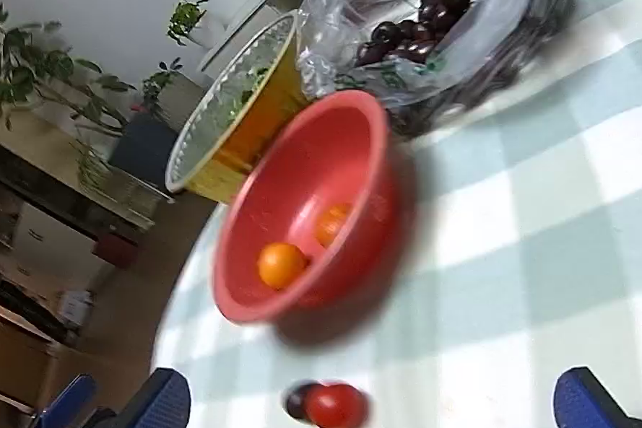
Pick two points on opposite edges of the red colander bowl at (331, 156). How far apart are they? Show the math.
Physical size ≈ 16.6 cm
Opposite edges: (247, 322), (382, 108)
Size in the image = sqrt((382 - 247)^2 + (322 - 108)^2) = 253 px
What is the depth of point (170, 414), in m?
0.09
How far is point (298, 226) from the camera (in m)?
0.40
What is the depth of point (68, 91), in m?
2.13
